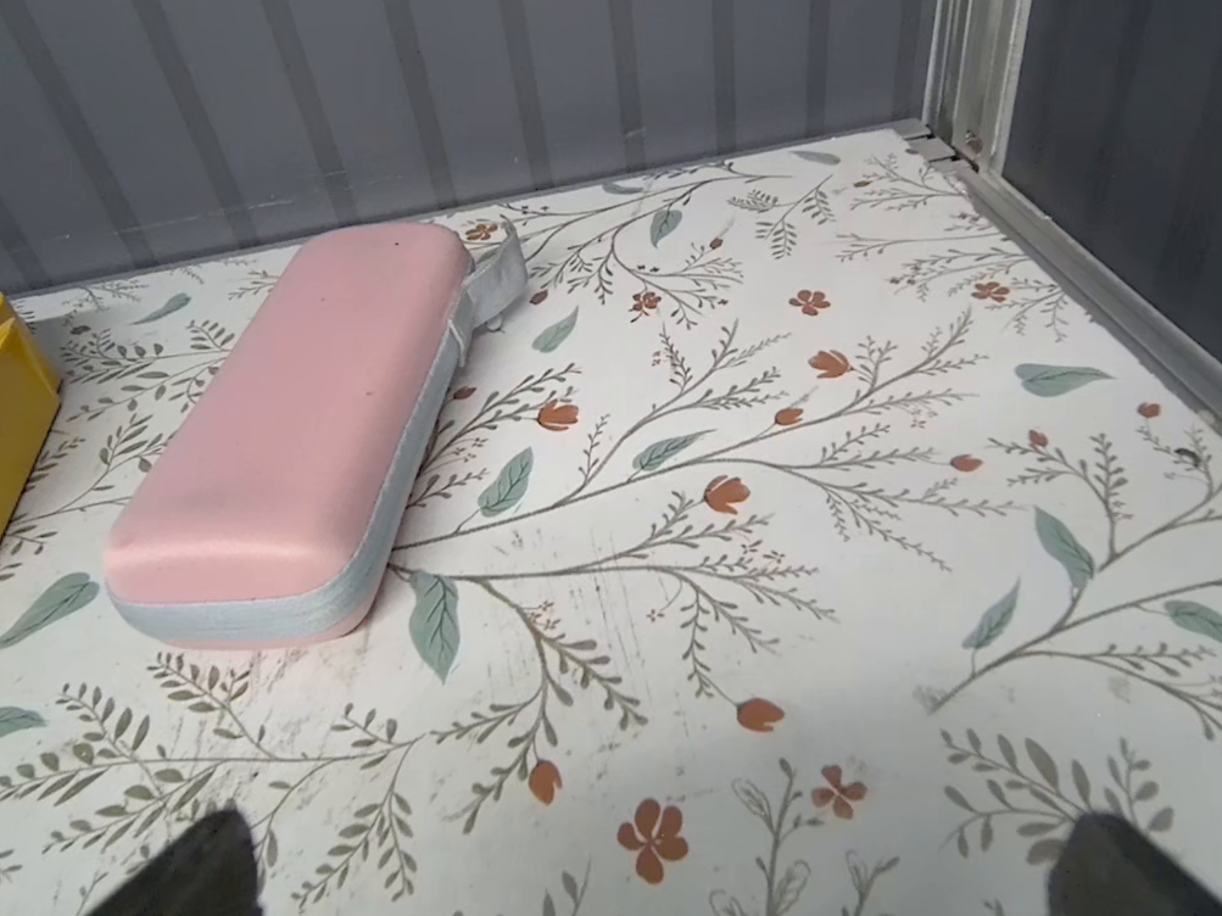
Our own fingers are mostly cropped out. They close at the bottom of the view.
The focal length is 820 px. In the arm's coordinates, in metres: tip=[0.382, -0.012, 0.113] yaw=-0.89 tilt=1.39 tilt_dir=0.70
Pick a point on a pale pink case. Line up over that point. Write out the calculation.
Pale pink case: at (254, 535)
Where the gripper would land: below the picture
Error right in the picture ≈ -0.120 m
Error up in the picture ≈ 0.110 m
Picture right, in the arm's axes = (cos(yaw), sin(yaw)) = (cos(-0.89), sin(-0.89)) = (0.629, -0.777)
Picture up, in the arm's axes = (-sin(yaw), cos(yaw)) = (0.777, 0.629)
Move = error right × picture right + error up × picture up = -0.120 × (0.629, -0.777) + 0.110 × (0.777, 0.629) = (0.010, 0.162) m
Goal = tip + move = (0.382, -0.012) + (0.010, 0.162) = (0.392, 0.150) m
Length of the move = √(0.010² + 0.162²) = 0.162 m
Lined up before the move (within 0.02 m)? 0.162 ≥ 0.02, so no
